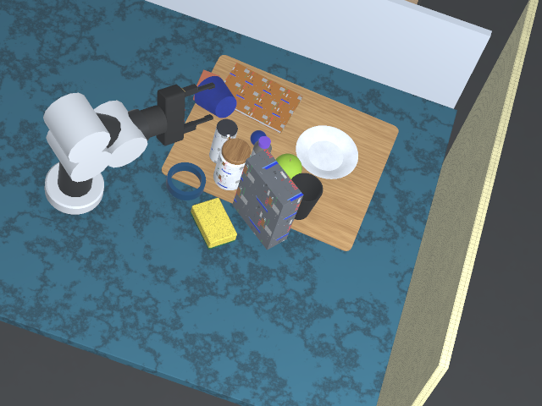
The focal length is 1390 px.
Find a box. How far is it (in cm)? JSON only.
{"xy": [267, 199], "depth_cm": 329.5}
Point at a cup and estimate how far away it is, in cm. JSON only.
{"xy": [309, 191], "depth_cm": 347.1}
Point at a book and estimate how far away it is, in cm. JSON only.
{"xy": [262, 98], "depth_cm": 364.4}
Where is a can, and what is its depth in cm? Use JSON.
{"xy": [221, 136], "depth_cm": 342.0}
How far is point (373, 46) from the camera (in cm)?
384.5
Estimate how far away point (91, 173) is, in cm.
325.8
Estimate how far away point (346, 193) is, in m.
3.550
